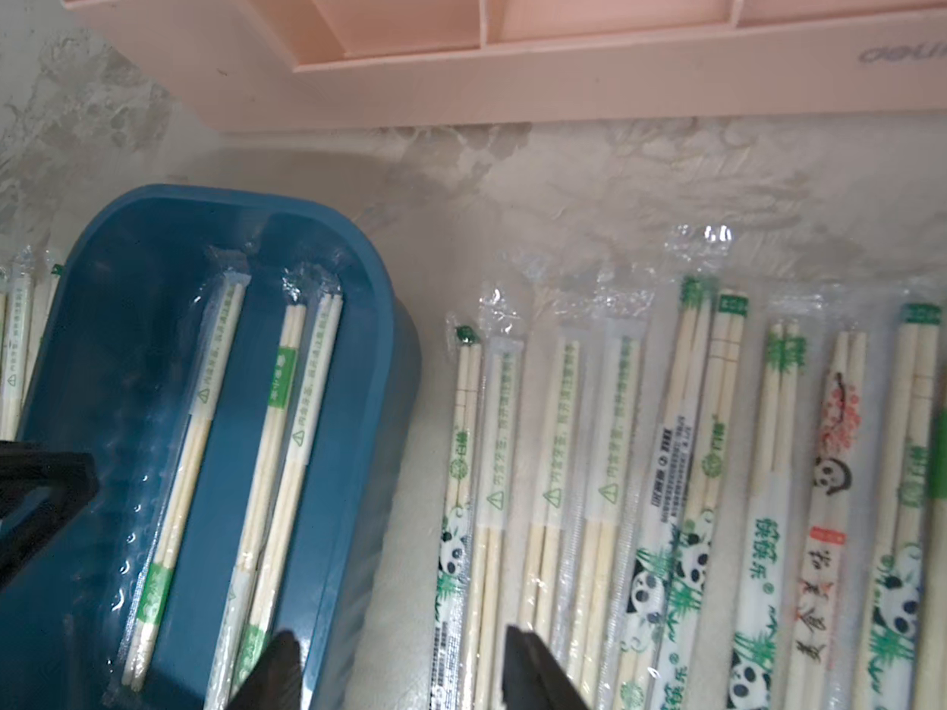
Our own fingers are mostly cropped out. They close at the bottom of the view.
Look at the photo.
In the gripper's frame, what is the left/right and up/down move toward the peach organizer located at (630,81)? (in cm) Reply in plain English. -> 8.1 cm to the right and 9.6 cm up to line up with the peach organizer located at (630,81).
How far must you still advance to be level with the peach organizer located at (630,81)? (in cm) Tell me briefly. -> 15.0 cm ahead.
